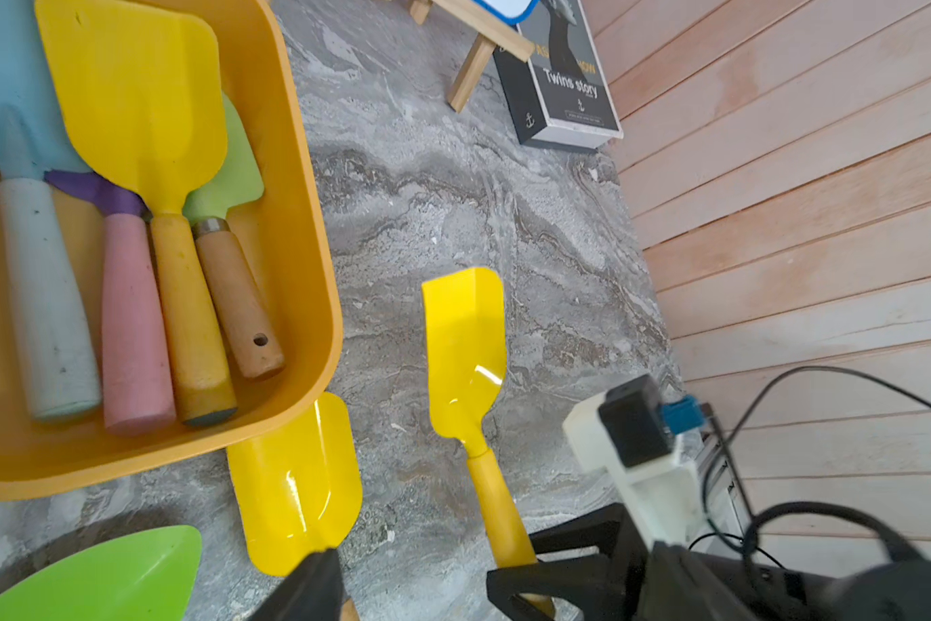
Hey, the place where the wooden handle at (x=202, y=377) is: how would the white handle at (x=57, y=357) have to move to get there, in the camera's left/right, up/down and forward/back?
1) left by 0.04m, down by 0.01m, forward by 0.03m
2) right by 0.04m, down by 0.01m, forward by 0.03m
2
Is 0.05m forward too short, in the sense that the gripper's fingertips would stop short of the pink handle at (x=134, y=346)?
1) Yes
2) No
1
are your jaws left of the pink handle at (x=134, y=346)?
1) No
2) Yes
1
